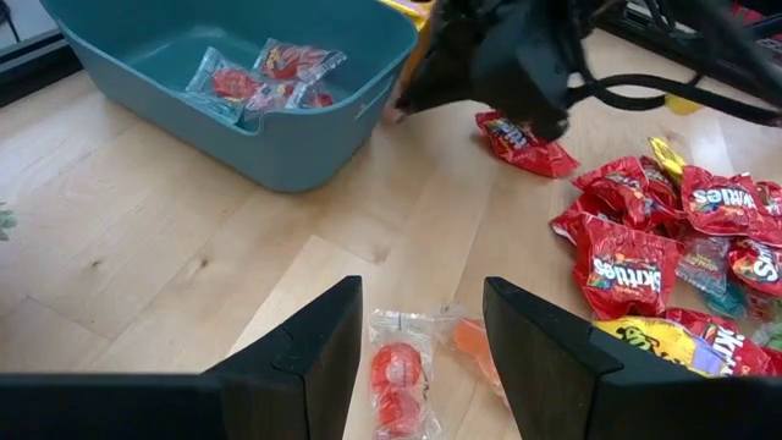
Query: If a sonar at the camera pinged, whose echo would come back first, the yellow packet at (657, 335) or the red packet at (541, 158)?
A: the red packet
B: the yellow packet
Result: B
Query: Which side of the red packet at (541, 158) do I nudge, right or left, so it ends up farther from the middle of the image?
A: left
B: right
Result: A
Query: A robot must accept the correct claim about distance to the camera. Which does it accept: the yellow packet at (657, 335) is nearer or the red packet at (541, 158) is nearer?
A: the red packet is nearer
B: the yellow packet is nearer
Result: B
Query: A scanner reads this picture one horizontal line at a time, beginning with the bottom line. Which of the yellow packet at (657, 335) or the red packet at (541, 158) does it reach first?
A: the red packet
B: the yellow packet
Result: B
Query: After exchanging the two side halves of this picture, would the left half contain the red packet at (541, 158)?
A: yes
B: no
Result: A
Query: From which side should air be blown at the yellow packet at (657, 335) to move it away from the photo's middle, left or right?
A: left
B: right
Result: A
